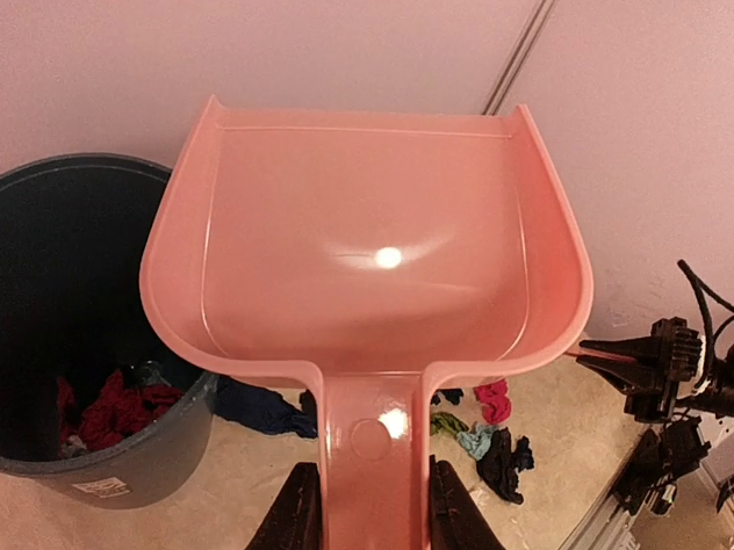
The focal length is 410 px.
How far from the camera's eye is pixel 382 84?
66.2 centimetres

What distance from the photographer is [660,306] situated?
0.674 metres

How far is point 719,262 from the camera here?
55.5cm

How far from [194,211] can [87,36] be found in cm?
40.1

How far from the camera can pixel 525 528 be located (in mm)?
450

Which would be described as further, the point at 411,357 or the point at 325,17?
the point at 325,17

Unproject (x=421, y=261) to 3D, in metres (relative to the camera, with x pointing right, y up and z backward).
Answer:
(0.019, 0.005, -0.146)

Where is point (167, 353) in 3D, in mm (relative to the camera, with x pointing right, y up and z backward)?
(-234, -92, -439)

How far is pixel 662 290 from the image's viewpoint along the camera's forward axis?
26.13 inches

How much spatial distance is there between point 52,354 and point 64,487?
0.754ft

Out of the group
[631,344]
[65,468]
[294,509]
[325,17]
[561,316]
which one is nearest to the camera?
[294,509]

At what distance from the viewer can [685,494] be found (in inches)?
21.62

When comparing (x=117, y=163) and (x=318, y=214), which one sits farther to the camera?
(x=117, y=163)

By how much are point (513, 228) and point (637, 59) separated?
738 mm

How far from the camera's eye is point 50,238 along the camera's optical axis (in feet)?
0.931

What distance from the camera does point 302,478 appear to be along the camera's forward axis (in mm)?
81

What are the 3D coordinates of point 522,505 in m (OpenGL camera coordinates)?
(0.213, -0.316, -0.474)

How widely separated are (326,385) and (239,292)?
0.204 ft

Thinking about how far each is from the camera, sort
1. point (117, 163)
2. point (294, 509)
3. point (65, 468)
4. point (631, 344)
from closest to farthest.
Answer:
1. point (294, 509)
2. point (65, 468)
3. point (117, 163)
4. point (631, 344)

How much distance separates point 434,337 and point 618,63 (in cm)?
79.5

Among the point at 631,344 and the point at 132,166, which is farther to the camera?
the point at 631,344

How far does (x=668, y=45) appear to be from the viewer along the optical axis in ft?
1.713

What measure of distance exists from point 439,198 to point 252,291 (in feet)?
0.254
